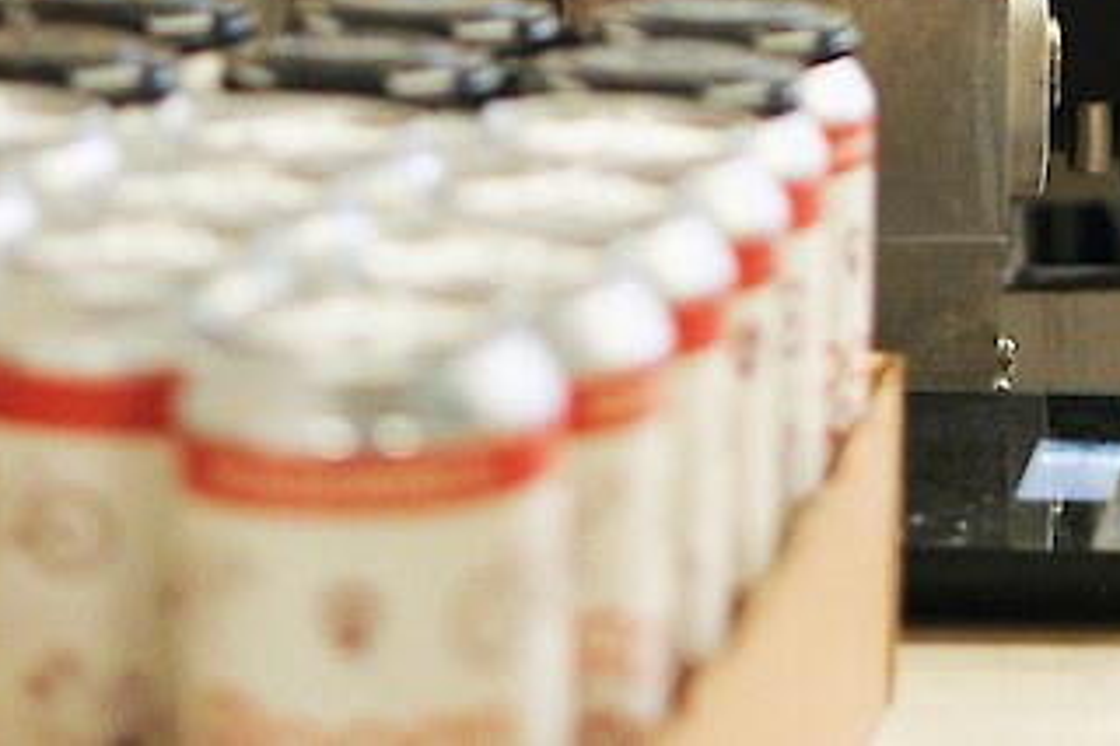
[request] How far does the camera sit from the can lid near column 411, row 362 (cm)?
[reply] Around 97.5 centimeters.
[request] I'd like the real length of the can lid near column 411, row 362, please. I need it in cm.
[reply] Around 5.6 centimeters, longest side.
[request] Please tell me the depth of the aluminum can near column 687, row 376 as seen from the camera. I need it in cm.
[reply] About 103.6 centimeters from the camera.
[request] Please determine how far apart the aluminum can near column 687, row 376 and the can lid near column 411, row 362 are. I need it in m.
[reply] My estimate is 0.076 meters.
